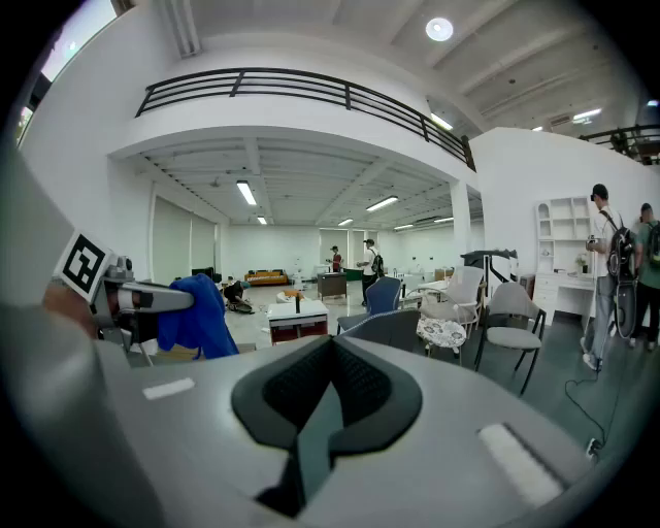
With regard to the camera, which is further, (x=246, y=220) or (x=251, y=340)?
(x=246, y=220)

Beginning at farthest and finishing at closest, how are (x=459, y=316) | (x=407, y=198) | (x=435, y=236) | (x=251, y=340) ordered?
(x=435, y=236) > (x=407, y=198) > (x=251, y=340) > (x=459, y=316)

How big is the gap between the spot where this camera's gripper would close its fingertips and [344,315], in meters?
3.355

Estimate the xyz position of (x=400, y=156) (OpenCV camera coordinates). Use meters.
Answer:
(0.899, -1.390, 1.744)

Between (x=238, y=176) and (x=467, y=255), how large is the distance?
390.6 centimetres

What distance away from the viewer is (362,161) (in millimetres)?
2305

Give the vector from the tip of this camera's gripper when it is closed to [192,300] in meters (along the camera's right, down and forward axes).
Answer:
(-0.189, 0.003, 0.063)

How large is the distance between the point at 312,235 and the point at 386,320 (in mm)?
5223

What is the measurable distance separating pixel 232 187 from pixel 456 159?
15.245ft

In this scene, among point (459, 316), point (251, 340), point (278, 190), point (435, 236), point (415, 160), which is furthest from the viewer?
point (435, 236)

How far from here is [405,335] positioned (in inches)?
25.33

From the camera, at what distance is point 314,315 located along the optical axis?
58.06 inches

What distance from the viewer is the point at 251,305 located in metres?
3.676

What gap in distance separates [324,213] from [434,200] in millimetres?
3382

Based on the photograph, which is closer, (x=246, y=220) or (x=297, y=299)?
(x=297, y=299)

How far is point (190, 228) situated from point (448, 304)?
5.693 m

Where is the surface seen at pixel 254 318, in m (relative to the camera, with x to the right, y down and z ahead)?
(-1.683, 1.229, 3.009)

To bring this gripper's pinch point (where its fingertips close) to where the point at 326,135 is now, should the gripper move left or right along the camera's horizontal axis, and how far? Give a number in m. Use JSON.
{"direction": "left", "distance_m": 0.065}

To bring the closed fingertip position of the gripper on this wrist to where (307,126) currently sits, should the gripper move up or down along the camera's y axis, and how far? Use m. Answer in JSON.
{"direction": "up", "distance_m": 1.457}

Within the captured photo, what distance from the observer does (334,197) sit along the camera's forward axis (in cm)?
403.0

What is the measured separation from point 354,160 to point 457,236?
86.53 inches

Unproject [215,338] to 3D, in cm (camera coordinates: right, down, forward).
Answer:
(-16.7, 11.1, 17.6)

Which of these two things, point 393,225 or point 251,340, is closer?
point 251,340

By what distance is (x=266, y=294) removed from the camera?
4707mm

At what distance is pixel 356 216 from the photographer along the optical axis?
5048 millimetres

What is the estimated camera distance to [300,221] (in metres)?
5.351

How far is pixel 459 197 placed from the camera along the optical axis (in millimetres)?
2214
